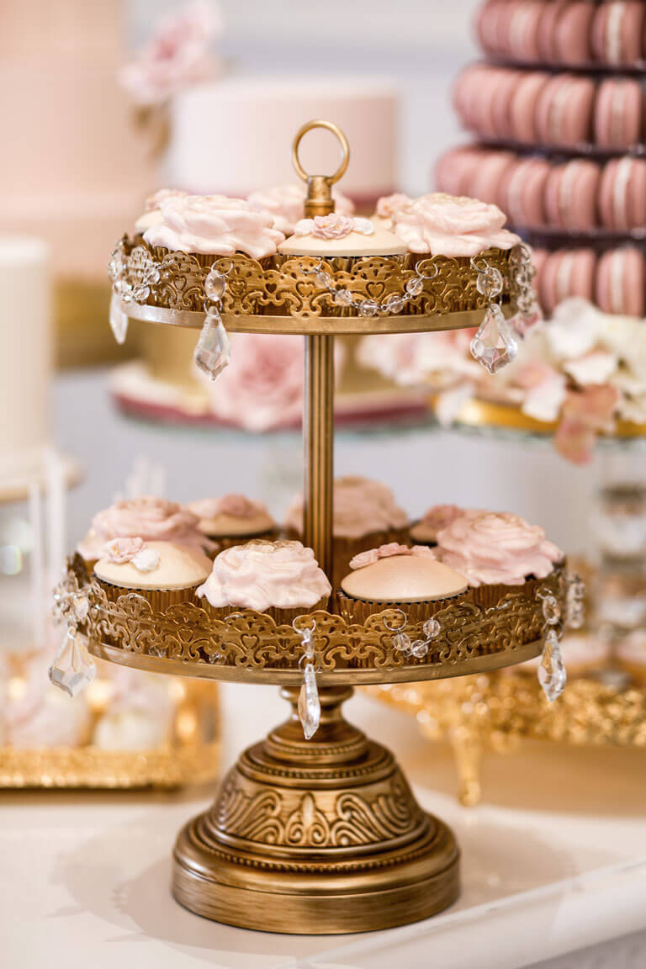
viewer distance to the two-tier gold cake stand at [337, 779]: 4 feet
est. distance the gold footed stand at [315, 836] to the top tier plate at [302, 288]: 1 foot
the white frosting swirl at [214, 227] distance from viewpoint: 4 feet
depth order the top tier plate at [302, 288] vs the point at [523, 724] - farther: the point at [523, 724]
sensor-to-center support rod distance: 4 feet
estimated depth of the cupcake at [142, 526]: 4 feet
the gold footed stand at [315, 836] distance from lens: 4 feet
